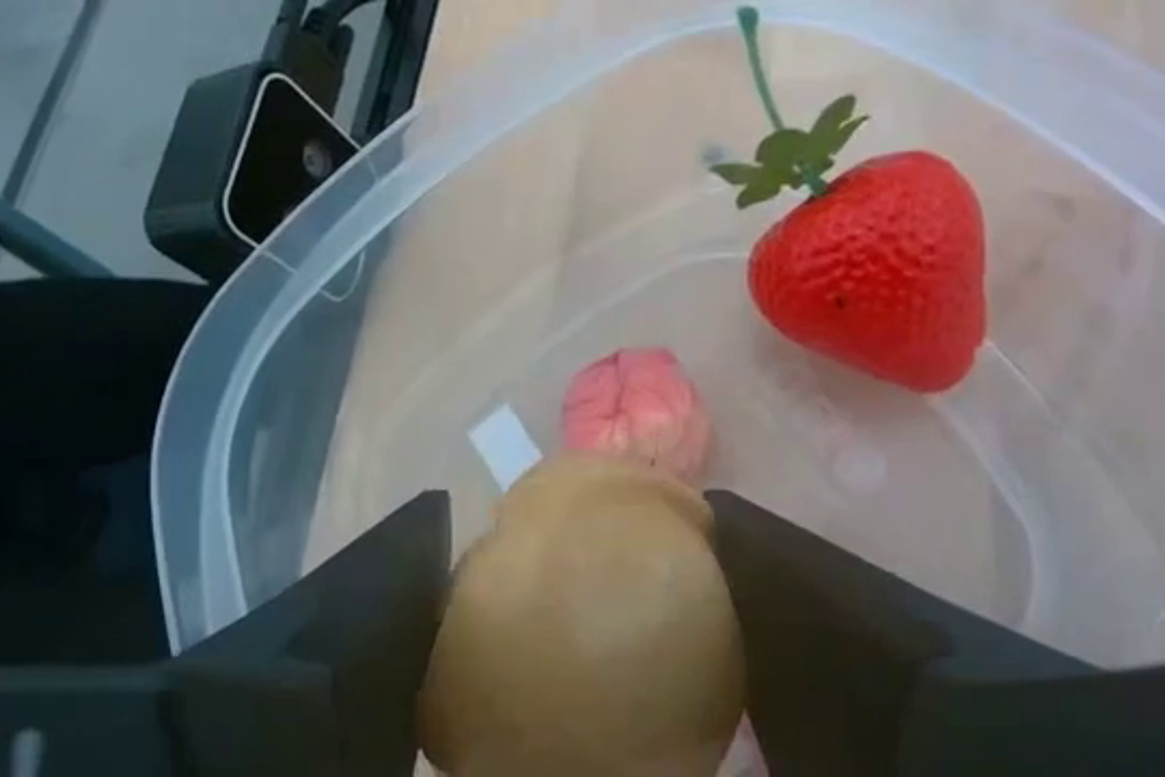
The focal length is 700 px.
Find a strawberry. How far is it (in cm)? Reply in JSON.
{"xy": [864, 264], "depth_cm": 11.2}
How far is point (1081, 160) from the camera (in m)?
0.142
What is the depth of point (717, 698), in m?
0.080
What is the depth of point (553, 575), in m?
0.079
